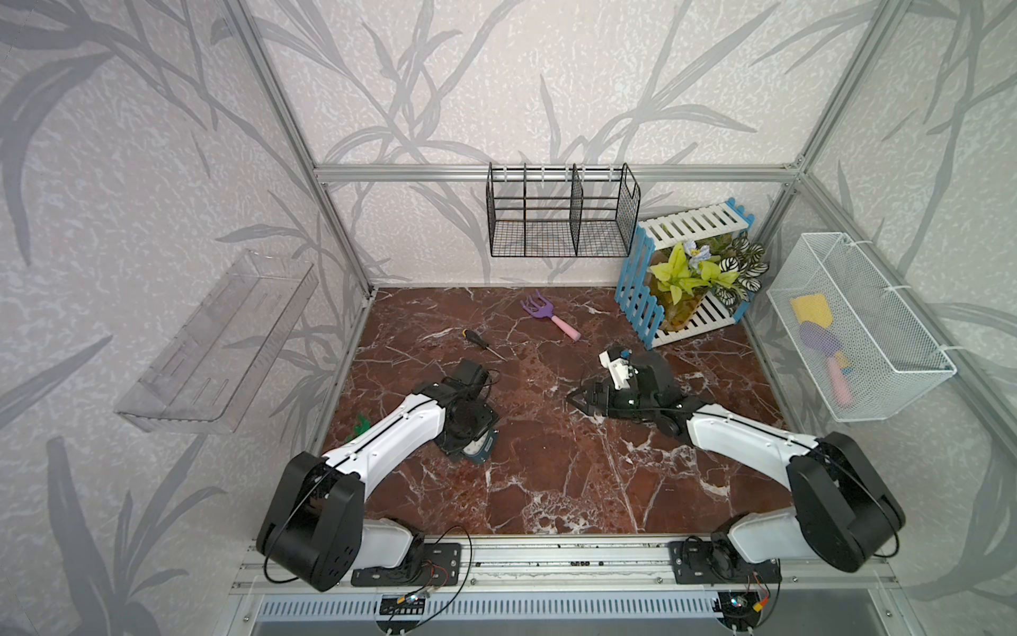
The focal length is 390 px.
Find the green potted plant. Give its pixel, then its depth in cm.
(725, 268), 89.9 cm
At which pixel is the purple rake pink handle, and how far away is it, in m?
(542, 308), 1.181 m
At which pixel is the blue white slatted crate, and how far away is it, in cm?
(637, 292), 105.3 cm
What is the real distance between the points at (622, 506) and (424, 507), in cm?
41.8
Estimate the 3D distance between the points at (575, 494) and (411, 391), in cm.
44.6
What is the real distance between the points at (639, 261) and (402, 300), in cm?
70.9
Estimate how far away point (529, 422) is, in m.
0.947
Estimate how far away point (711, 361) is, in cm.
105.9
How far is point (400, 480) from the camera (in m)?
0.858
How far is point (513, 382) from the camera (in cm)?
101.5
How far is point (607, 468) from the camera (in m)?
0.872
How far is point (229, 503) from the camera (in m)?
0.730
